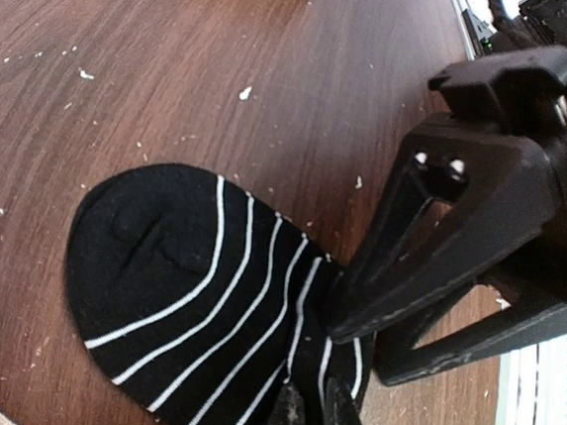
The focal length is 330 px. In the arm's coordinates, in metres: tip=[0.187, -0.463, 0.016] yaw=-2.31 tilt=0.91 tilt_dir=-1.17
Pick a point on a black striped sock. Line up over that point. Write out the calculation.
Black striped sock: pixel (173, 265)
Going straight down, the gripper lands at: (313, 395)
Error right in the image ≈ -0.044 m
Error up in the image ≈ 0.038 m
Image right, in the arm's axes = (cos(yaw), sin(yaw)) = (cos(-2.31), sin(-2.31)) = (-0.674, -0.739)
Image up, in the arm's axes = (-sin(yaw), cos(yaw)) = (0.739, -0.674)
Move = error right × image right + error up × image up = -0.044 × (-0.674, -0.739) + 0.038 × (0.739, -0.674) = (0.058, 0.007) m
New position = tip + move = (0.187, -0.463) + (0.058, 0.007) = (0.245, -0.456) m
Length of the move = √(0.058² + 0.007²) = 0.058 m
Already lined up (within 0.02 m)? 0.058 ≥ 0.02, so no
